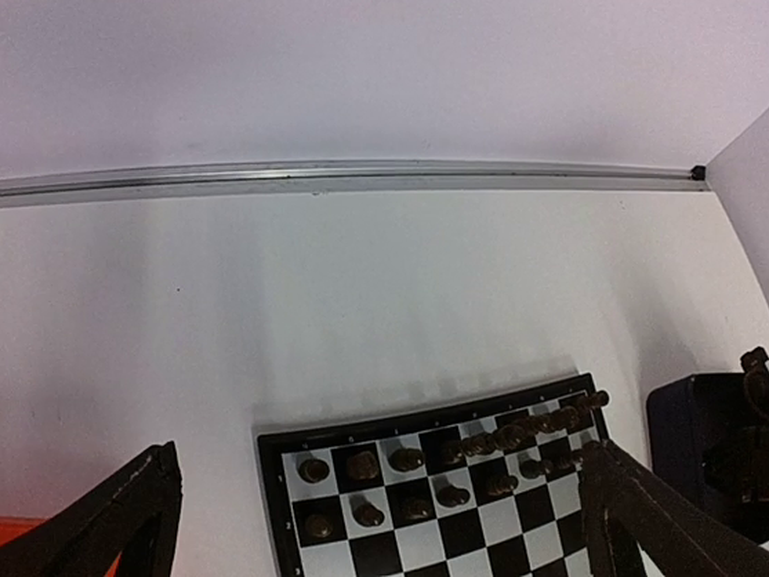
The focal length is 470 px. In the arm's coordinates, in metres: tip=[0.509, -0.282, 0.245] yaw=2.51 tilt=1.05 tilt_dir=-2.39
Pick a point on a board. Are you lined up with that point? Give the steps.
Board: pixel (522, 532)
Spot straight below the gripper: (275, 495)
Error right in the image ≈ 0.178 m
Error up in the image ≈ -0.030 m
Image right, in the arm's axes = (cos(yaw), sin(yaw)) = (cos(2.51), sin(2.51)) = (-0.807, 0.590)
Image up, in the arm's axes = (-sin(yaw), cos(yaw)) = (-0.590, -0.807)
Move = error right · image right + error up · image up = 0.178 · (-0.807, 0.590) + (-0.030) · (-0.590, -0.807) = (-0.126, 0.129) m
Goal = tip + move = (0.509, -0.282) + (-0.126, 0.129) = (0.383, -0.153) m
Length of the move = √((-0.126)² + 0.129²) = 0.180 m
Lined up (within 0.02 m)? 0.180 ≥ 0.02, so no
